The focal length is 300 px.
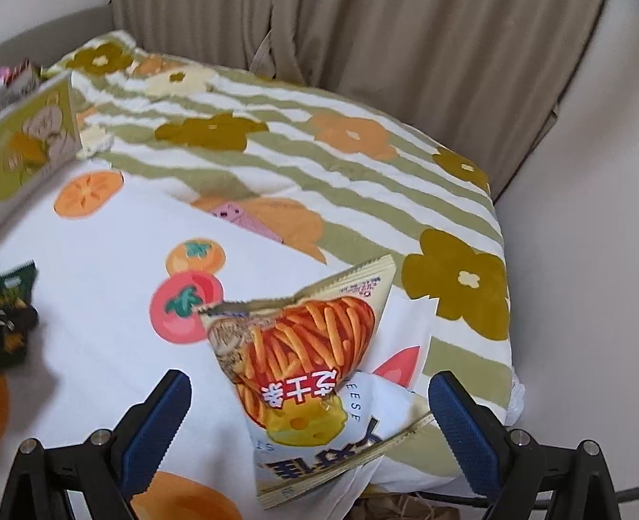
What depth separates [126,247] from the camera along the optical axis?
0.695 feet

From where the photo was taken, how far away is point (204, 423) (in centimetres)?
14.8

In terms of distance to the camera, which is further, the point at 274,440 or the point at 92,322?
the point at 92,322

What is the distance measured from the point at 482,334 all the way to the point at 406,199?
1.176ft

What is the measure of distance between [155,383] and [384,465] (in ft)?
1.116

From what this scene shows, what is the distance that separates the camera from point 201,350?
0.178 m

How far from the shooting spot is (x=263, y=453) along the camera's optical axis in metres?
0.106

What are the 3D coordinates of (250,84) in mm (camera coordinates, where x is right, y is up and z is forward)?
(-243, 661, 941)

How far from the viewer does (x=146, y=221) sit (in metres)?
0.234

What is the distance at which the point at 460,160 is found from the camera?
951 millimetres

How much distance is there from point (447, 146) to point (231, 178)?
980 millimetres

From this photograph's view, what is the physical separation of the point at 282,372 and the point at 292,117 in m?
0.848

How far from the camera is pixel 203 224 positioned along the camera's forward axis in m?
0.248

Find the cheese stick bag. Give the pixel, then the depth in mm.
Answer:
[306,377], 110 mm

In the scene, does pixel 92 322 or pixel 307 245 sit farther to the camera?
pixel 307 245

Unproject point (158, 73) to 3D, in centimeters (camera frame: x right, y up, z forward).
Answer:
(-62.9, 77.9, 88.8)

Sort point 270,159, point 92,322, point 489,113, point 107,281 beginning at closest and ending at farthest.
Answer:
point 92,322
point 107,281
point 270,159
point 489,113

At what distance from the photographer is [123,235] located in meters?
0.218
